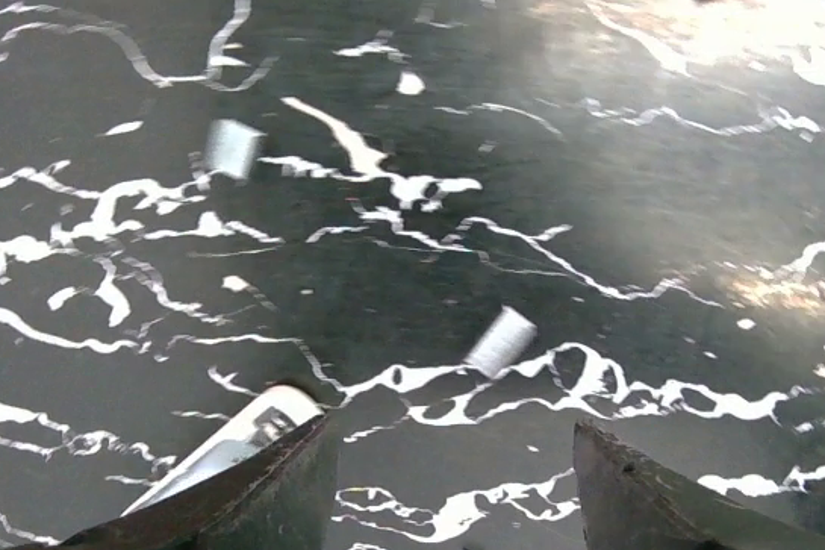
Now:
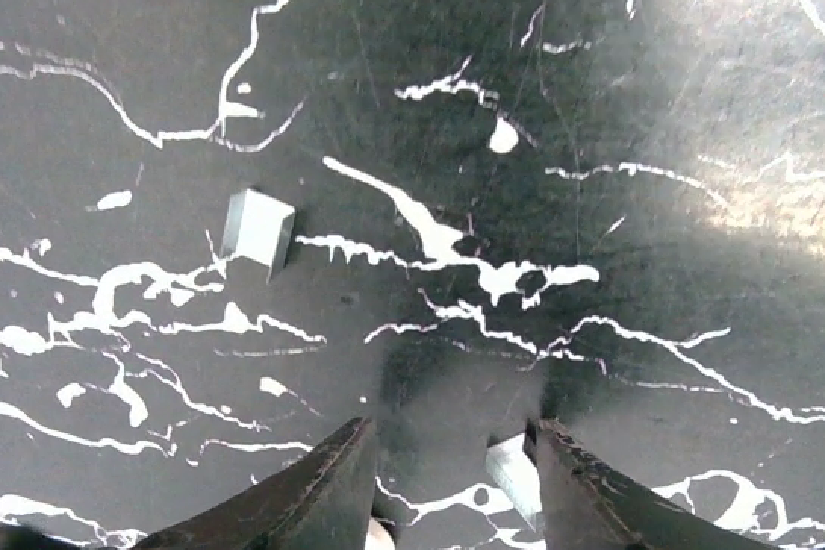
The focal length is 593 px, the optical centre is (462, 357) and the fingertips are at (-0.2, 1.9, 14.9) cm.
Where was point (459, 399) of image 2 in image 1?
[380, 288]
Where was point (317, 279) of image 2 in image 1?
[275, 191]
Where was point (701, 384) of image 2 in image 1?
[553, 269]
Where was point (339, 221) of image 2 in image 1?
[294, 145]
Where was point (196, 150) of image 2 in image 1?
[190, 90]
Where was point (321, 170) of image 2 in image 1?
[283, 106]
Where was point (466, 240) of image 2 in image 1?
[385, 158]
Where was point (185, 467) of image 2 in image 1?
[153, 363]
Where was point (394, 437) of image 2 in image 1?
[329, 324]
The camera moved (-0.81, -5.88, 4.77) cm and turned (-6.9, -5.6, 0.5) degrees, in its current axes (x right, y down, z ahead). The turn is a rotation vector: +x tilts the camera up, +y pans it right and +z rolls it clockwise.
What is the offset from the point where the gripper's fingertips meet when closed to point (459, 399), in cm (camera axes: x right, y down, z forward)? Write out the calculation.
In image 1: (380, 288)
Lens distortion: small
With the camera's turn undone = (380, 288) rotated by (6.9, 5.6, -0.5) degrees = (436, 216)
Shift in y = 216 − 399 = -183 px
Pixels from centre = 216 − 357 = -141 px
Depth = (focal length × move down − pixels from centre × move ahead) ÷ shift = (593 × (-5.88) − (-141) × 4.77) ÷ (-183) = (-3486.84 − (-672.57)) ÷ (-183) = -2814.27 ÷ (-183) = 15.4 cm
Right of the camera = (x − centre x) × depth ÷ focal length = (459 − 462) × 15.4 ÷ 593 = -0.1 cm
Down from the camera = (y − centre y) × depth ÷ focal length = (399 − 357) × 15.4 ÷ 593 = 1.1 cm
Offset = (right, down, depth) − fingertips = (-0.1, 1.1, 15.4) − (-0.2, 1.9, 14.9) = (0.1, -0.8, 0.5) cm
Would closing now pinch that exact spot? maybe
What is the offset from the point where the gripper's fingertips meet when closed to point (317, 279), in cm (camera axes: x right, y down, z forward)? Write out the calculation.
In image 1: (275, 191)
Lens distortion: small
With the camera's turn undone = (275, 191) rotated by (6.9, 5.6, -0.5) degrees = (329, 118)
Shift in y = 118 − 279 = -161 px
Pixels from centre = 118 − 357 = -239 px
Depth = (focal length × move down − pixels from centre × move ahead) ÷ shift = (593 × (-5.88) − (-239) × 4.77) ÷ (-161) = (-3486.84 − (-1140.03)) ÷ (-161) = -2346.81 ÷ (-161) = 14.6 cm
Right of the camera = (x − centre x) × depth ÷ focal length = (317 − 462) × 14.6 ÷ 593 = -3.6 cm
Down from the camera = (y − centre y) × depth ÷ focal length = (279 − 357) × 14.6 ÷ 593 = -1.9 cm
Offset = (right, down, depth) − fingertips = (-3.6, -1.9, 14.6) − (-0.2, 1.9, 14.9) = (-3.4, -3.8, -0.3) cm
Would closing now pinch that exact spot? no
